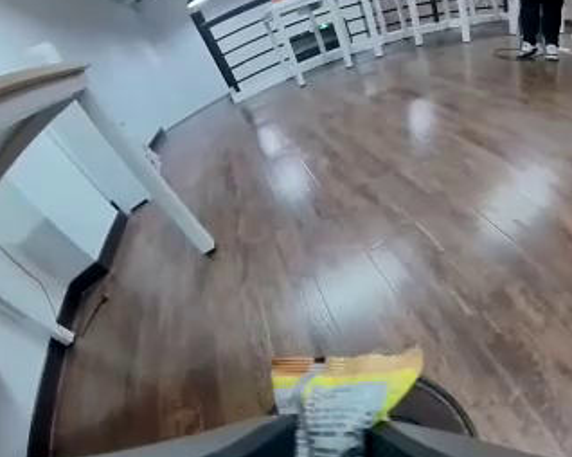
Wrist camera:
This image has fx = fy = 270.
Is a yellow wrapper visible?
yes
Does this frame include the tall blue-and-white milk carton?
no
